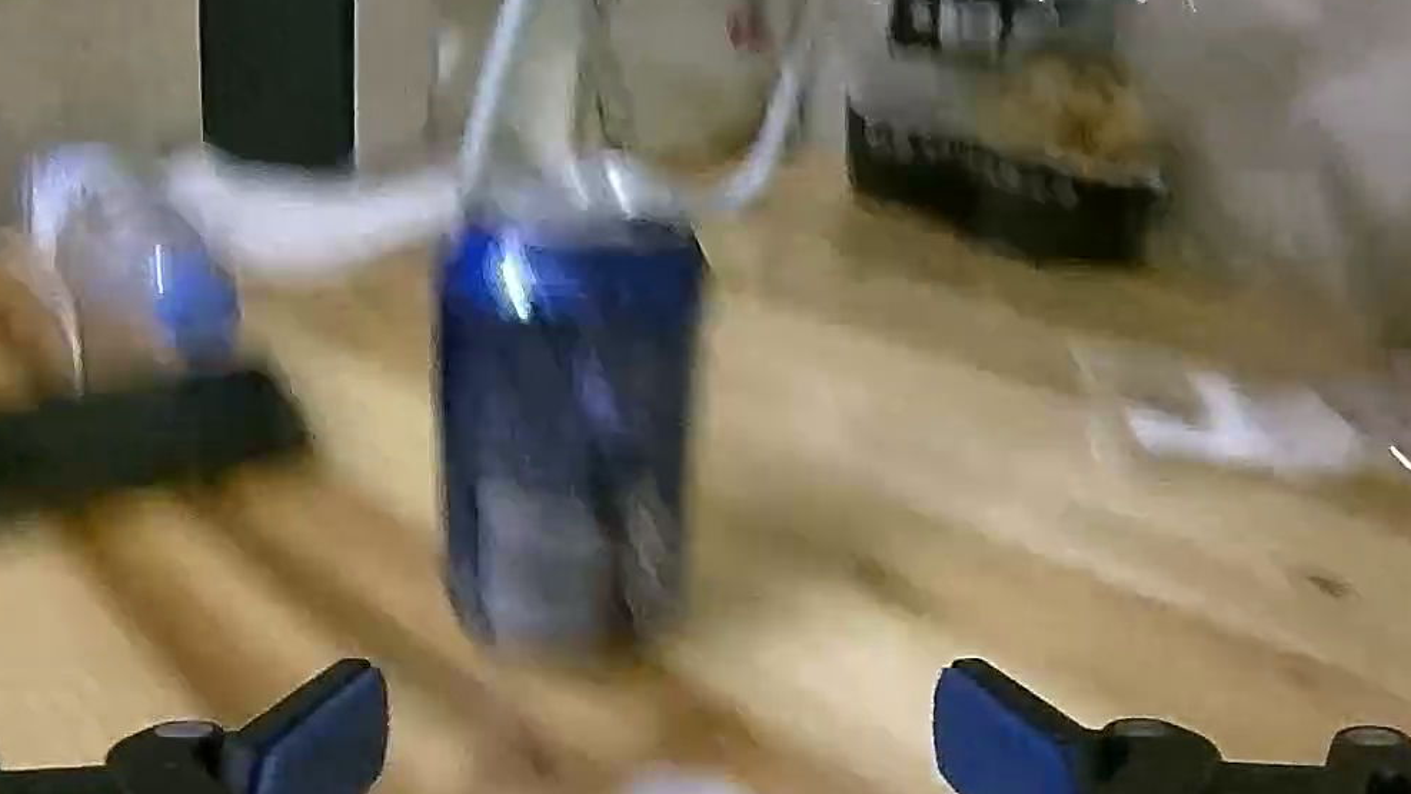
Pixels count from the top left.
> The blue can: how wide? (Unit: cm) Roughly is fine. Answer in a sentence.
Width-wise, the blue can comes in at 5 centimeters.
> Who is nearer to the camera, the blue can or the plastic bottle at (143, 291)? Answer in a sentence.
For the blue can versus the plastic bottle at (143, 291), closer to the camera is the blue can.
> I'm curious how long the blue can is. (Unit: cm) Roughly is fine. Answer in a sentence.
The maximum extent of the blue can is roughly 9 centimeters.
